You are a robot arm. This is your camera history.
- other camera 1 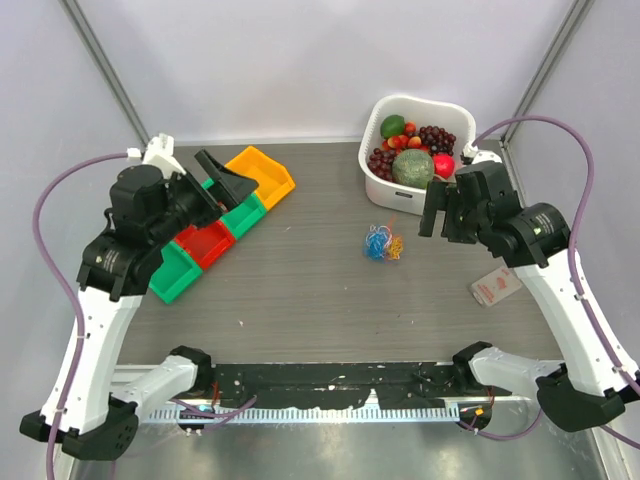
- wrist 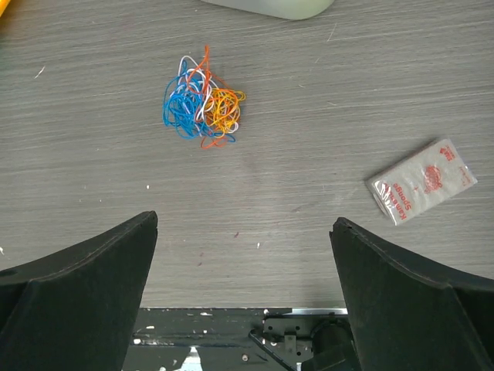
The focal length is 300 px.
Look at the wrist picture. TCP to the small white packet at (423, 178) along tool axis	17.2 cm
